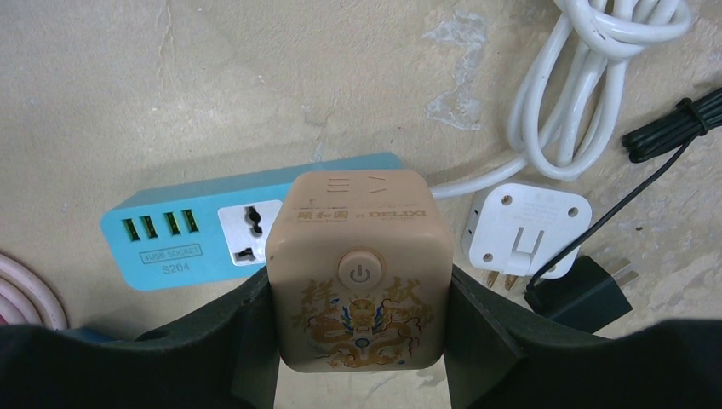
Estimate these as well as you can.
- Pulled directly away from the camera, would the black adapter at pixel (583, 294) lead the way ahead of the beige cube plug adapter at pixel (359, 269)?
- yes
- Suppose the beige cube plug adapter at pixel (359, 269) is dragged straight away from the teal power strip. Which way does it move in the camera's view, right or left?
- right
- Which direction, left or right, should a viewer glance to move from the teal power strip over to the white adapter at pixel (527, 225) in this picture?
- right
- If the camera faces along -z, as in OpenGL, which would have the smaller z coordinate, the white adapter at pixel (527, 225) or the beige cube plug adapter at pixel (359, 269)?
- the white adapter
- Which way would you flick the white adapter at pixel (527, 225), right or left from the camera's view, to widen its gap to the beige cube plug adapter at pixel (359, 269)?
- right
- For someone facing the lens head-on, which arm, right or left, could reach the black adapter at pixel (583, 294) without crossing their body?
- left
